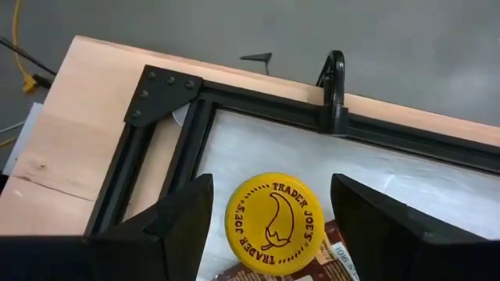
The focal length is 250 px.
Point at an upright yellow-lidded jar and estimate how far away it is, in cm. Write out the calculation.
Pixel: (275, 222)
Opposite edges: (230, 246), (318, 202)
Span in pixels = sqrt((318 - 230)^2 + (246 - 202)^2) = 98 px
Actual span: about 4.7 cm
Depth = focal length * actual span / span in pixels = 250 * 4.7 / 98 = 12.0 cm
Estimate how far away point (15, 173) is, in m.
0.25
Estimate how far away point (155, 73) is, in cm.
23.9
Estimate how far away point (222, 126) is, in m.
0.25
